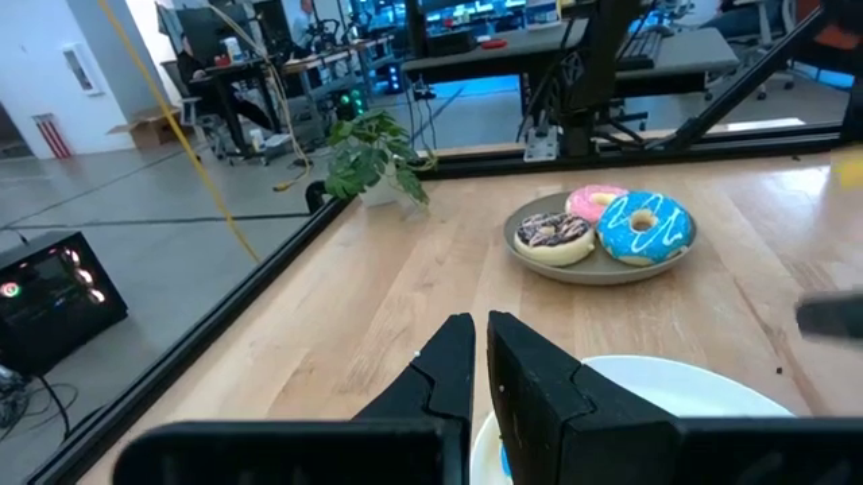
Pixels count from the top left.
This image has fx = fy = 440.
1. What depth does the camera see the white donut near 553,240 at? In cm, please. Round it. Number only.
45
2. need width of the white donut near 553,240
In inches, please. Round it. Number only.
3
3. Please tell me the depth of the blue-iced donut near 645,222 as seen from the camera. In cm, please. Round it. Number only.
43
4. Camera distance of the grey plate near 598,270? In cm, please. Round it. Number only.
43
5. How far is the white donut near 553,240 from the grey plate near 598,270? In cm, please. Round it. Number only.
5
